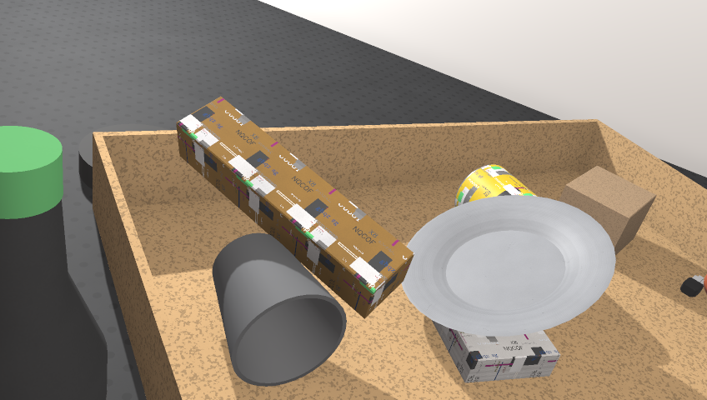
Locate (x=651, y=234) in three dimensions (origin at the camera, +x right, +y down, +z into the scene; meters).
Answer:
(0.342, 0.040, 0.744)

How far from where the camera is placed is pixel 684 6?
873mm

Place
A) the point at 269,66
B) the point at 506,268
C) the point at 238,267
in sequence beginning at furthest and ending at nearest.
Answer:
the point at 269,66 > the point at 506,268 > the point at 238,267

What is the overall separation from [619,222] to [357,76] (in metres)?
0.477

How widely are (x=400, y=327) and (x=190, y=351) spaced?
16.5 centimetres

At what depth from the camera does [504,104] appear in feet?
3.334

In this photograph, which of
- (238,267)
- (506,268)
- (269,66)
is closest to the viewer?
(238,267)

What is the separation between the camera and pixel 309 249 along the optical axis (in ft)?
1.460

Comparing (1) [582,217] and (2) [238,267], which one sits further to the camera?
(1) [582,217]

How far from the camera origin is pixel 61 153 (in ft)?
0.684

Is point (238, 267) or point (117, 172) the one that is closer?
point (238, 267)

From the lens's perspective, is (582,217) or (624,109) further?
(624,109)

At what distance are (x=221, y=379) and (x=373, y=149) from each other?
0.312m

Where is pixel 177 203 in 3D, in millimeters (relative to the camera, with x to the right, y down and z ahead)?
(-162, 3, 597)

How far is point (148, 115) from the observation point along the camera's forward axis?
0.737m

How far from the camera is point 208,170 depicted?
48.7 centimetres

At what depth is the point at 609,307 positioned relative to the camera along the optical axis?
23.74 inches

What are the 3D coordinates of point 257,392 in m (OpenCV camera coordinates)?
(-0.064, 0.128, 0.433)

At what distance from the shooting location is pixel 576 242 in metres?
0.525

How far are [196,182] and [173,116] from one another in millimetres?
184

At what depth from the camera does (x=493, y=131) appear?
0.737 meters

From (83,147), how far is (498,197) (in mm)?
387

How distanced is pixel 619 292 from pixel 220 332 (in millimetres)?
386
